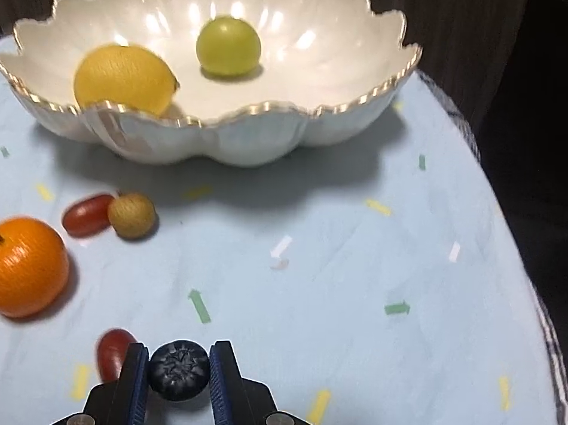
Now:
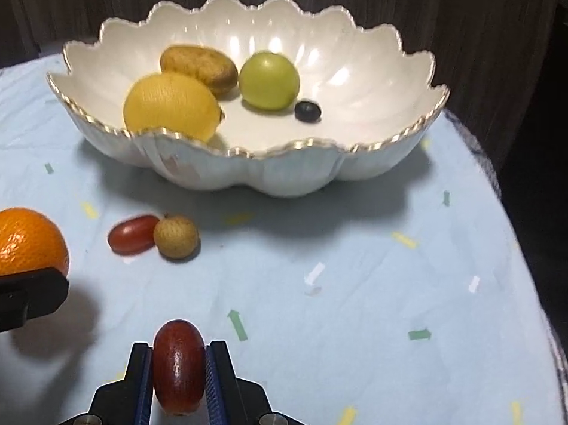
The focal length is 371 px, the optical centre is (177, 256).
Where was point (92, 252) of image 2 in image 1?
hidden
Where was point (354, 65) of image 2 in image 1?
[321, 27]
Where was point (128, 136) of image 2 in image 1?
[75, 112]
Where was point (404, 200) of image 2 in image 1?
[376, 165]
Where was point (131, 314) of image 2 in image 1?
[89, 300]
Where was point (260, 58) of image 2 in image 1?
[218, 24]
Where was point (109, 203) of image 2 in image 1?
[64, 184]
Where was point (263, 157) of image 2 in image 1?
[216, 125]
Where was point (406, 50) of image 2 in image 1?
[375, 10]
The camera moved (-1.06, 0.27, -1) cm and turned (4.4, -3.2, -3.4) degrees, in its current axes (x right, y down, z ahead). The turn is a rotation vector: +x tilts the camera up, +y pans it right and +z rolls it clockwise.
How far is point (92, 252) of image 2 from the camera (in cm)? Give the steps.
Match in image 1: hidden, so can't triangulate
Estimated depth ≈ 20.5 cm
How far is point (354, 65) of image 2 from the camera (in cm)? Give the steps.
Match in image 1: (321, 27)
Lens distortion: too large to triangulate
Estimated depth ≈ 26.5 cm
